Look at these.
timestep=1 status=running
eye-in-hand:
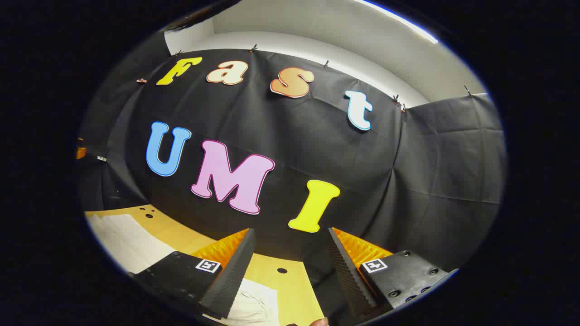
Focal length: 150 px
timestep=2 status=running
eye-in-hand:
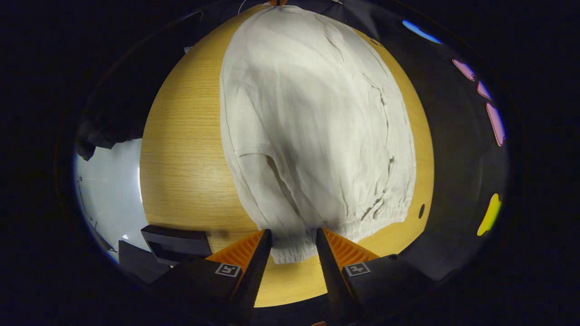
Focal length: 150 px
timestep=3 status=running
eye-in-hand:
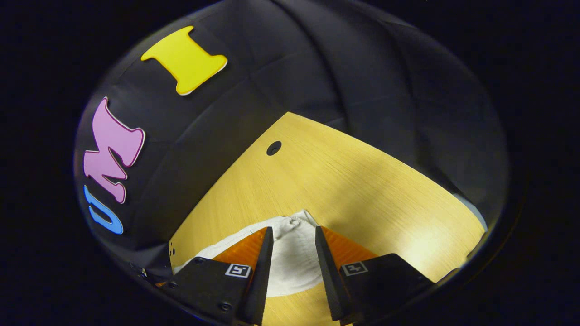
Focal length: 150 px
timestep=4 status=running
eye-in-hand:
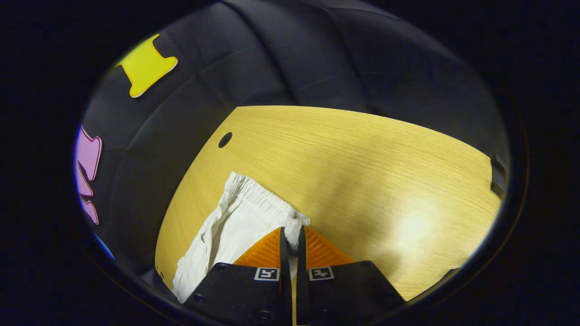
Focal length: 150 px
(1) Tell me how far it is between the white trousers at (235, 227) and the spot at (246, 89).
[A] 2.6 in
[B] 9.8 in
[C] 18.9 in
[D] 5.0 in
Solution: C
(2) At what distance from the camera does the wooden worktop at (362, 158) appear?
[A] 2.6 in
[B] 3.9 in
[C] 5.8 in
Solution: C
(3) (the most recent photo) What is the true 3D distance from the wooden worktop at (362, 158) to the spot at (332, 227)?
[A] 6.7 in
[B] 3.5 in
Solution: B
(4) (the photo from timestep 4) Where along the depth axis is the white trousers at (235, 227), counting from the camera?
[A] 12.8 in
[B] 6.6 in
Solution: B
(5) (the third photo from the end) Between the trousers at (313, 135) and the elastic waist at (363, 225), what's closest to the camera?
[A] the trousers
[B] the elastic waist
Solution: A
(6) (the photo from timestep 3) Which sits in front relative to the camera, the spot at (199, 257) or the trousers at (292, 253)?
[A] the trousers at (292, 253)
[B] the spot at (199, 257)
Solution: B
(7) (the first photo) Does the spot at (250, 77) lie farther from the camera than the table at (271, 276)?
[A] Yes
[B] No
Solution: A
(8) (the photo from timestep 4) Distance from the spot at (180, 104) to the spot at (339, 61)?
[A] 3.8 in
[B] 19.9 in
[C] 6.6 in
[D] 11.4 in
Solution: B
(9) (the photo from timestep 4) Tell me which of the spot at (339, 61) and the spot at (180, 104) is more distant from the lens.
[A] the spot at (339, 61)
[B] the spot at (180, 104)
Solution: A
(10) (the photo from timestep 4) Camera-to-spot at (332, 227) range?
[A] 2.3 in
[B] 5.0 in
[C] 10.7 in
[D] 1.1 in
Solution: B
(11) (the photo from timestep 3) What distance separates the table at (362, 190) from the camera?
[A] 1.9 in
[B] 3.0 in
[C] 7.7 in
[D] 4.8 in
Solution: C
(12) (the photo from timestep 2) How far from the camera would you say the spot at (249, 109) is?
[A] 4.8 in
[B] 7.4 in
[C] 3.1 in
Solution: A
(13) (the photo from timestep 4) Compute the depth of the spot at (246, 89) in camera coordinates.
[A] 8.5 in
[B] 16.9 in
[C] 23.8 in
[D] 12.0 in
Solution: B
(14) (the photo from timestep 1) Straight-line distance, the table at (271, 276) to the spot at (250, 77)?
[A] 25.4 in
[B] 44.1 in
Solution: B
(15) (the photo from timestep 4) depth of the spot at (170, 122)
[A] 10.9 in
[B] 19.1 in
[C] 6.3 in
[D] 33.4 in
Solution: A
